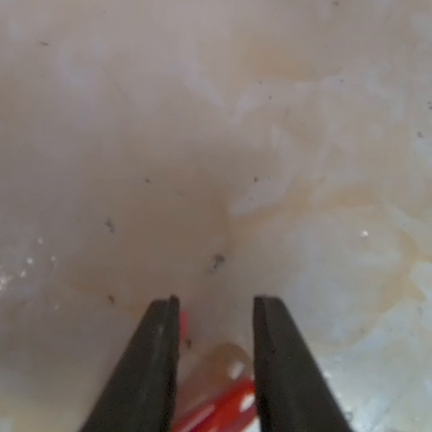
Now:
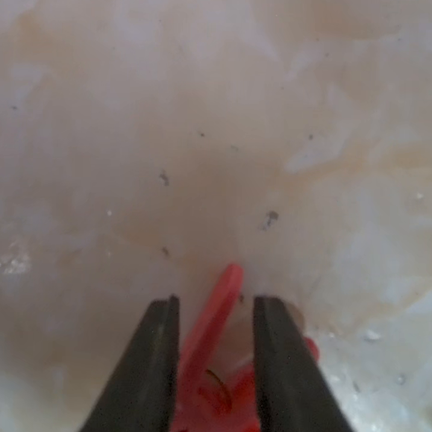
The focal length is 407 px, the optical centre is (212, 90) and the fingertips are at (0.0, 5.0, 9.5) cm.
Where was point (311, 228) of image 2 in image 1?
[257, 270]
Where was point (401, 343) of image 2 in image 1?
[348, 381]
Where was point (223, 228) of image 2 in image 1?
[169, 273]
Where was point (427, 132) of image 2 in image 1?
[370, 171]
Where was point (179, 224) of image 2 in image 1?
[125, 271]
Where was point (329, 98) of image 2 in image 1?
[273, 140]
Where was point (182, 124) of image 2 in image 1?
[127, 171]
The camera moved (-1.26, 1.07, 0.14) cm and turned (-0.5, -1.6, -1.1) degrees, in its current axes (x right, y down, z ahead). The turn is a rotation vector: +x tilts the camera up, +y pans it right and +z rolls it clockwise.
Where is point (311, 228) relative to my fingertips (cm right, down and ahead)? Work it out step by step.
Match in image 1: (257, 270)
Lens distortion: small
With the camera's turn undone = (257, 270) rotated by (0.5, 1.6, 1.1) degrees = (265, 267)
Disparity in x = 265 - 311 = -46 px
Pixels from centre = 265 - 212 = 53 px
Depth = (focal length * move right - pixels from centre * move ahead) / disparity = (407 * (-1.26) - 53 * 0.14) / (-46) = (-512.82 - 7.42) / (-46) = -520.24 / (-46) = 11.3 cm
Right of the camera: about 2.7 cm
Down from the camera: about 3.6 cm
From the fingertips = (right, down, depth) - fingertips = (2.7, 3.6, 11.3) - (0.0, 5.0, 9.5) = (2.7, -1.4, 1.8) cm
Is that point where the fingertips would close? no
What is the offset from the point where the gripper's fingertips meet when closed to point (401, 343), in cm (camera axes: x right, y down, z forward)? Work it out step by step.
Match in image 1: (348, 381)
Lens distortion: small
With the camera's turn undone = (348, 381) rotated by (0.5, 1.6, 1.1) degrees = (354, 381)
Disparity in x = 354 - 401 = -47 px
Pixels from centre = 354 - 212 = 142 px
Depth = (focal length * move right - pixels from centre * move ahead) / disparity = (407 * (-1.26) - 142 * 0.14) / (-47) = (-512.82 - 19.88) / (-47) = -532.7 / (-47) = 11.3 cm
Right of the camera: about 5.2 cm
Down from the camera: about 6.6 cm
From the fingertips = (right, down, depth) - fingertips = (5.2, 6.6, 11.3) - (0.0, 5.0, 9.5) = (5.2, 1.6, 1.8) cm
Is that point where the fingertips would close? no
